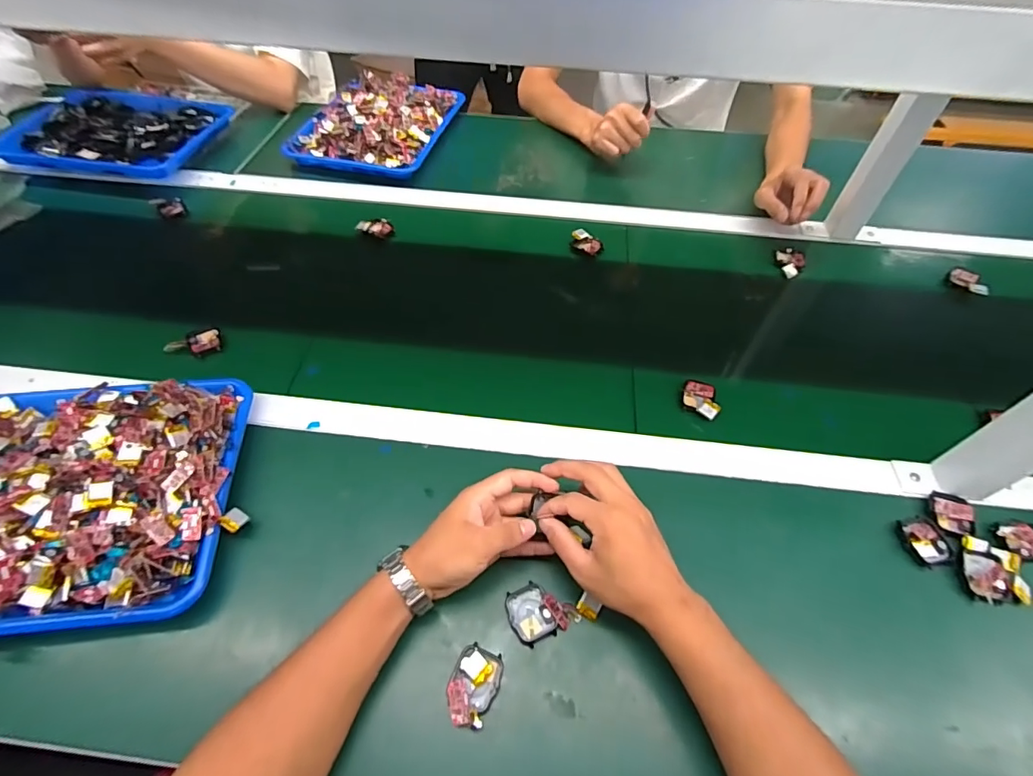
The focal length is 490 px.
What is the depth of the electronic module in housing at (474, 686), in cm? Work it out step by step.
Endpoints: (488, 651), (456, 727)
Physical size ~ 6.8 cm
Apparent size = sqrt((488 - 456)**2 + (727 - 651)**2) = 82 px
Depth = focal length * physical size / apparent size = 490 * 6.8 / 82 = 40.6 cm
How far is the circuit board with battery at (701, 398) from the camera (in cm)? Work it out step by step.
Endpoints: (704, 382), (704, 419)
Physical size ~ 4.3 cm
Apparent size = 419 - 382 = 37 px
Depth = focal length * physical size / apparent size = 490 * 4.3 / 37 = 56.9 cm
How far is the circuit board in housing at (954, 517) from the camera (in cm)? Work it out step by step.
Endpoints: (929, 513), (975, 513)
Physical size ~ 4.7 cm
Apparent size = 975 - 929 = 46 px
Depth = focal length * physical size / apparent size = 490 * 4.7 / 46 = 50.1 cm
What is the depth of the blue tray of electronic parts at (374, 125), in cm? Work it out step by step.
Endpoints: (283, 152), (465, 99)
Physical size ~ 35.0 cm
Apparent size = sqrt((465 - 283)**2 + (152 - 99)**2) = 190 px
Depth = focal length * physical size / apparent size = 490 * 35.0 / 190 = 90.3 cm
